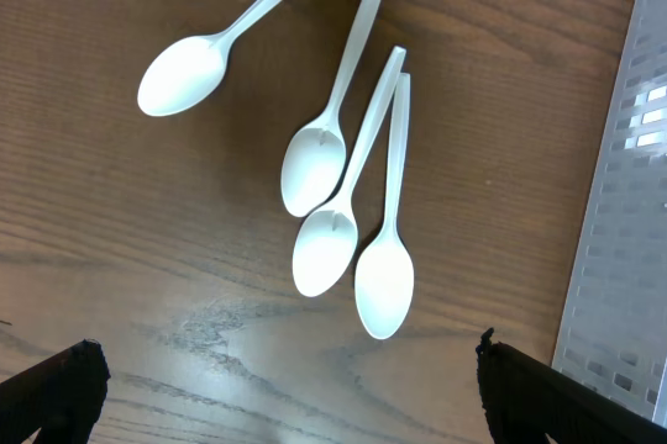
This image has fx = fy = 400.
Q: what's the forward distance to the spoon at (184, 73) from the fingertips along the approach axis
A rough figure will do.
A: 19 centimeters.
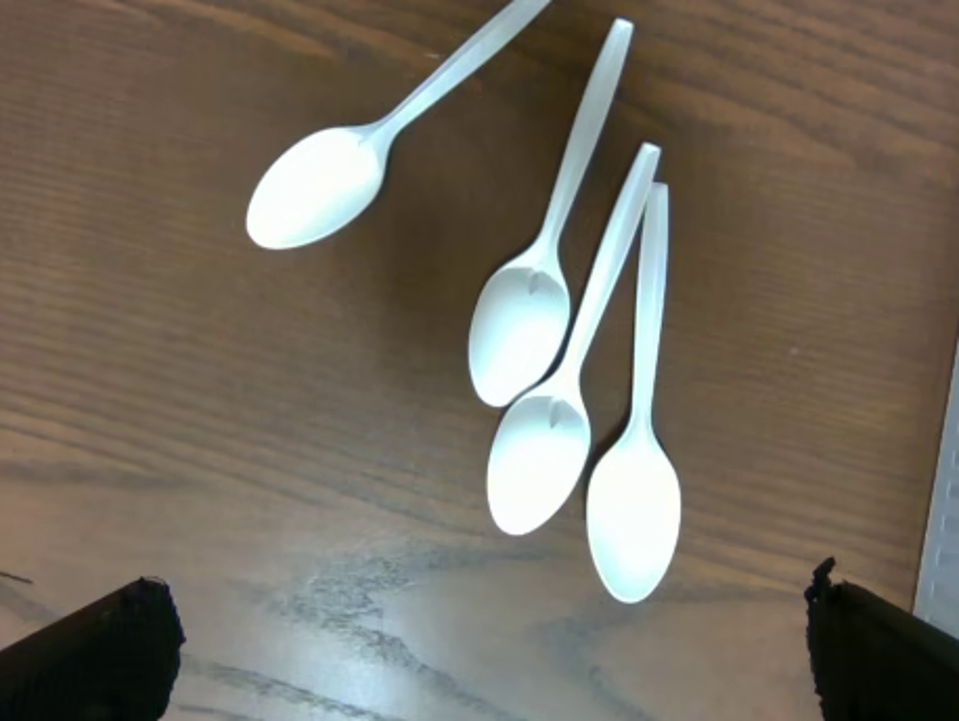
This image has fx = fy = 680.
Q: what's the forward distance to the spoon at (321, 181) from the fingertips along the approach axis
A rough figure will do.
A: 20 centimeters.
